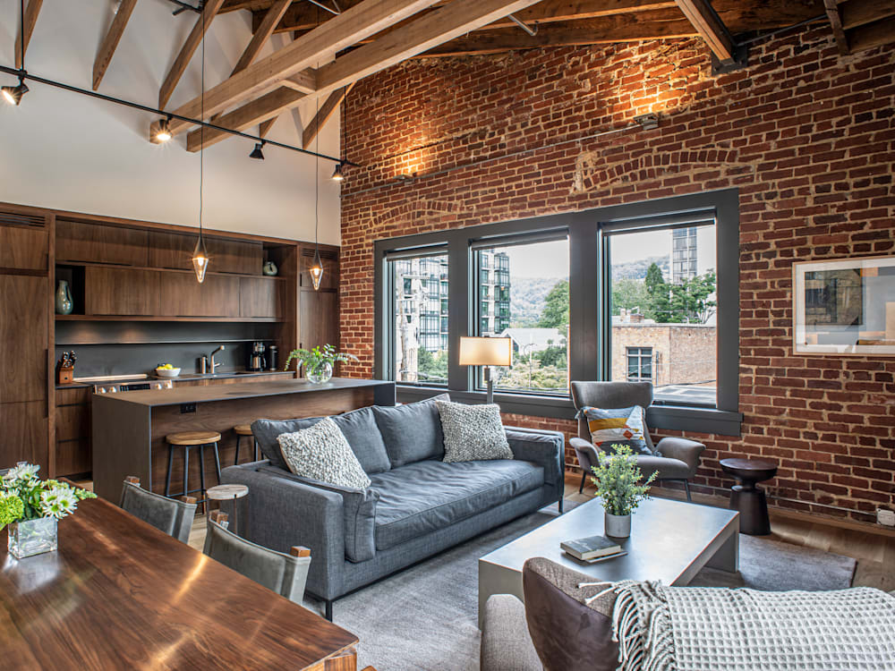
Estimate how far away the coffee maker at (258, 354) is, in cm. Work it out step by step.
Endpoints: (257, 341), (257, 371)
True size ≈ 37.7 cm
Size in the image = 371 - 341 = 30 px
Focal length ≈ 570 px
Depth = focal length × true size / size in the image = 570 × 37.7 / 30 = 716.3 cm
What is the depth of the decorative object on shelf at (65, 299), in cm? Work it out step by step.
Endpoints: (64, 280), (64, 315)
True size ≈ 33.6 cm
Size in the image = 315 - 280 = 35 px
Depth = focal length × true size / size in the image = 570 × 33.6 / 35 = 547.2 cm
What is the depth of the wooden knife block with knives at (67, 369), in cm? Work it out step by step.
Endpoints: (68, 351), (63, 384)
True size ≈ 32.6 cm
Size in the image = √((68 - 63)² + (384 - 351)²) = 33 px
Depth = focal length × true size / size in the image = 570 × 32.6 / 33 = 563.1 cm
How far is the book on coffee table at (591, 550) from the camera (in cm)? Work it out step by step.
Endpoints: (565, 553), (617, 544)
True size ≈ 23.7 cm
Size in the image = √((617 - 565)² + (553 - 544)²) = 53 px
Depth = focal length × true size / size in the image = 570 × 23.7 / 53 = 254.9 cm
